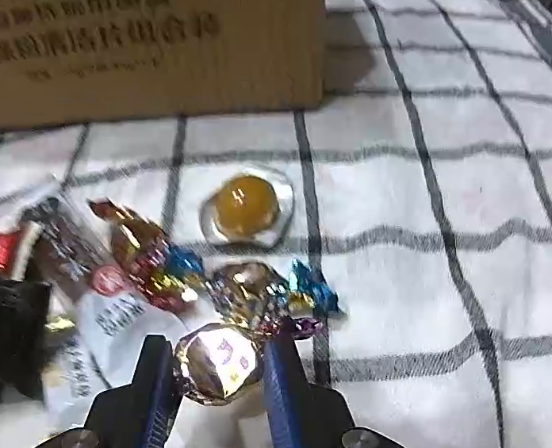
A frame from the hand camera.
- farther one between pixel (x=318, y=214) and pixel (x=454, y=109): pixel (x=454, y=109)
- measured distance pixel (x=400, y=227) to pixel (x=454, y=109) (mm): 95
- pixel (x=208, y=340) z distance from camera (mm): 126
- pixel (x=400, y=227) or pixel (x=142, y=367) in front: pixel (x=142, y=367)
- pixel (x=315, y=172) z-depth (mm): 223
